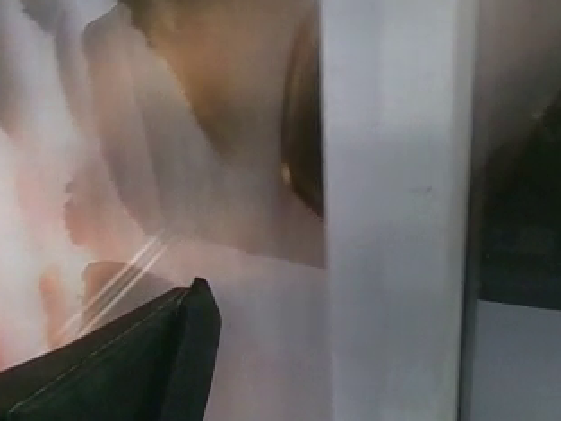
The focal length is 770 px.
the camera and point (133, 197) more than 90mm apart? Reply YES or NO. YES
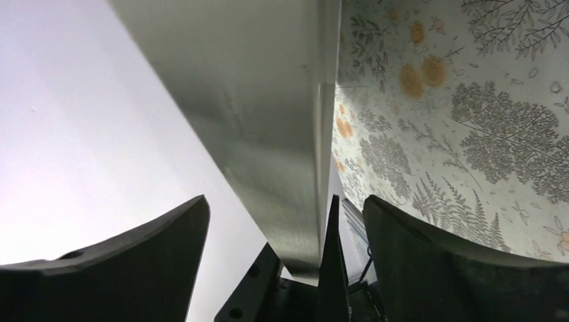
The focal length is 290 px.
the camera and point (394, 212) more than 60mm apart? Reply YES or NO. YES
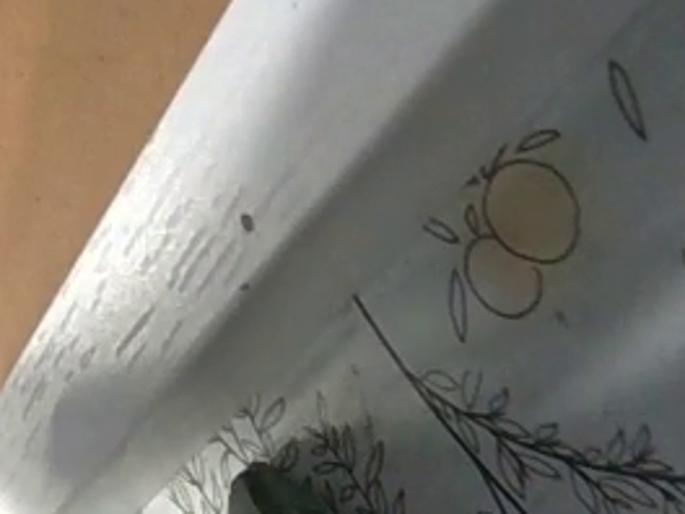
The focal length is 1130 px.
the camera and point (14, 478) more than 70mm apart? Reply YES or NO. YES
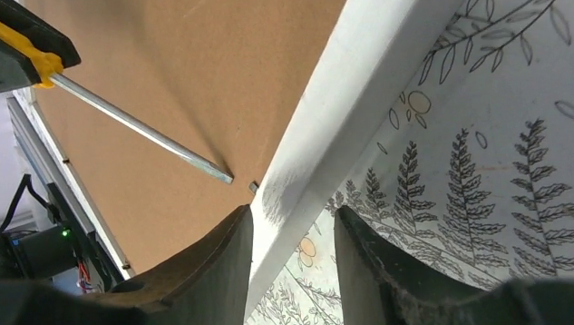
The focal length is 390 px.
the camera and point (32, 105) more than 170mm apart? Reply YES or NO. YES
